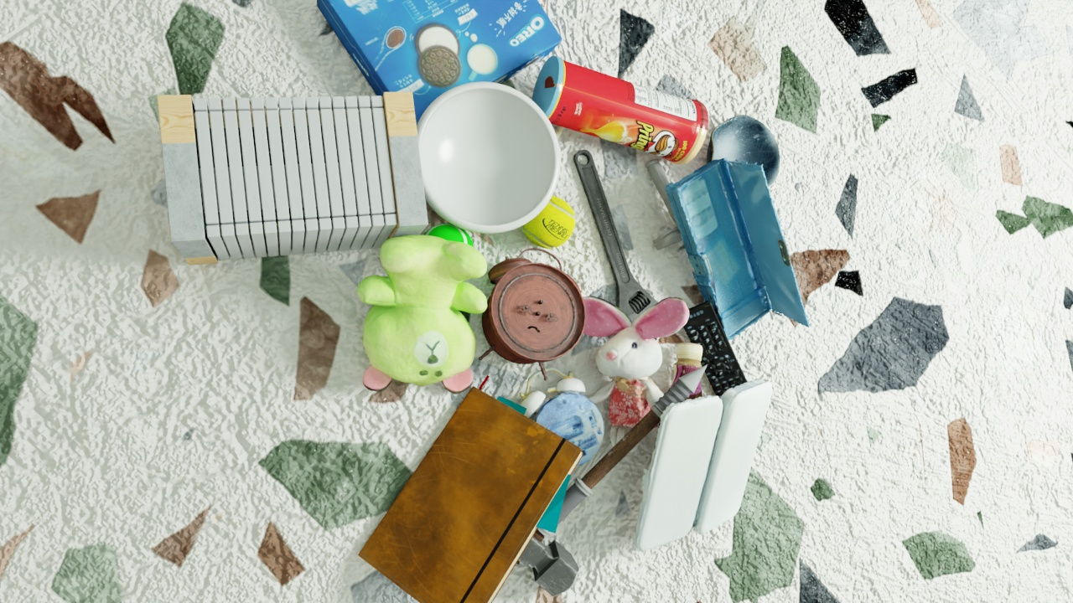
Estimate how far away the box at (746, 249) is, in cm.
97.3
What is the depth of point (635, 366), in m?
0.912
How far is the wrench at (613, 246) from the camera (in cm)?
100.8
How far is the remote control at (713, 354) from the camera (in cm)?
102.2
